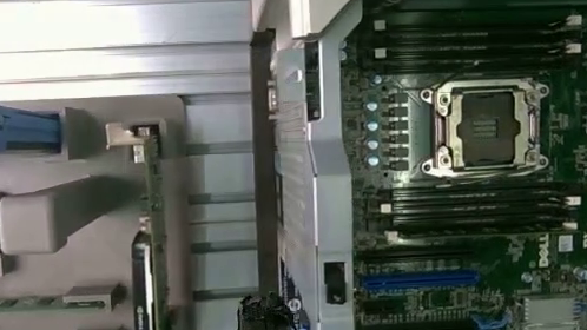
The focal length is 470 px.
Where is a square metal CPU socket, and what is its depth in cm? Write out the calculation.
Pixel: (485, 117)
Opposite edges: (484, 79), (486, 175)
Size in the image = sqrt((486 - 484)**2 + (175 - 79)**2) = 96 px
True size ~ 7.5 cm
Depth = focal length * true size / size in the image = 470 * 7.5 / 96 = 36.7 cm
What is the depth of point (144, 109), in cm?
36.2
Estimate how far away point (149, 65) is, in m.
0.365
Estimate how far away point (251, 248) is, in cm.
38.0
